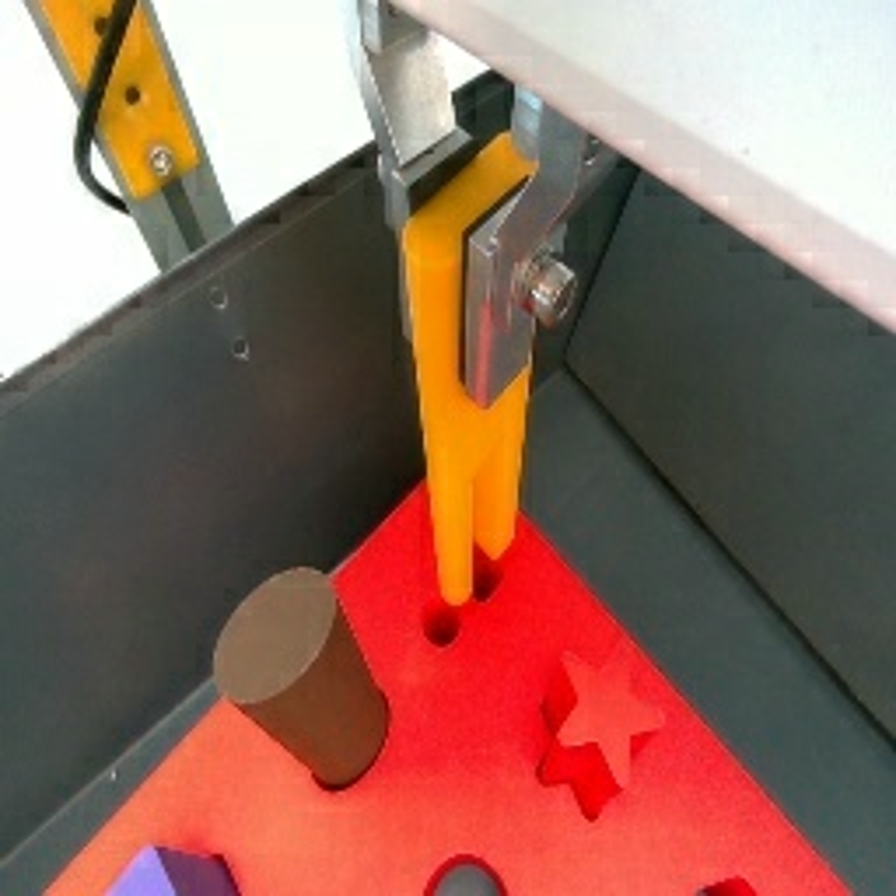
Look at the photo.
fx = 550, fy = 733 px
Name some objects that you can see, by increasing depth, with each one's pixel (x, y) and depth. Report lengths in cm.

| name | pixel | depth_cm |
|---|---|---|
| brown cylinder | [288, 659] | 13.9 |
| red star block | [596, 722] | 17.6 |
| red pegboard | [533, 740] | 22.2 |

